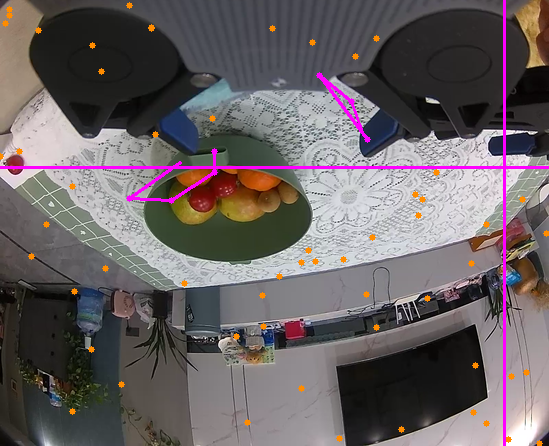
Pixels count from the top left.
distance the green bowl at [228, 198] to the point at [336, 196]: 0.18 m
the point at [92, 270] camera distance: 1.55 m
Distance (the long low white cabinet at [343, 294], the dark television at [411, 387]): 0.94 m
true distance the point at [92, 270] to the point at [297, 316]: 1.58 m
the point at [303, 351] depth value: 1.79 m
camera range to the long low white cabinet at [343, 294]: 1.73 m
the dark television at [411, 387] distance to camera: 1.39 m
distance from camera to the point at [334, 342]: 1.79 m
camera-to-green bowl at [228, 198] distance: 0.31 m
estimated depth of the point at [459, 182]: 0.40 m
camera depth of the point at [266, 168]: 0.23 m
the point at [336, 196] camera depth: 0.40 m
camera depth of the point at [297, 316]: 1.70 m
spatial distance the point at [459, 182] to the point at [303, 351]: 1.78 m
